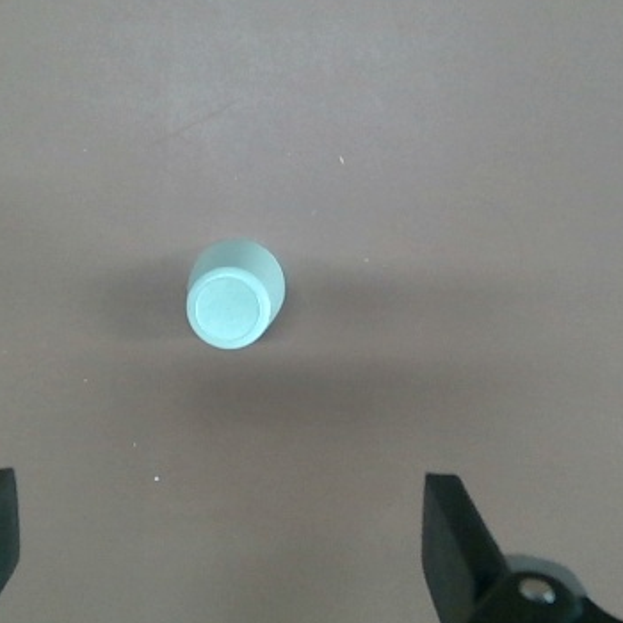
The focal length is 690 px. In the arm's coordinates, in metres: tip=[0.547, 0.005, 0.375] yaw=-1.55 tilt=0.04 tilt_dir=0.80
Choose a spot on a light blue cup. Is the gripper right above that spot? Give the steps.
Light blue cup: at (235, 299)
Spot straight below the gripper: (265, 288)
Error right in the image ~ -0.019 m
Error up in the image ~ -0.007 m
Image right, in the arm's axes = (cos(yaw), sin(yaw)) = (cos(-1.55), sin(-1.55)) = (0.021, -1.000)
Image up, in the arm's axes = (-sin(yaw), cos(yaw)) = (1.000, 0.021)
Move = error right * image right + error up * image up = -0.019 * (0.021, -1.000) + (-0.007) * (1.000, 0.021) = (-0.007, 0.019) m
Goal = tip + move = (0.547, 0.005) + (-0.007, 0.019) = (0.540, 0.024) m
Distance to move = sqrt((-0.007)**2 + 0.019**2) = 0.02025 m
Lined up (within 0.02 m)? 0.02025 >= 0.02, so no
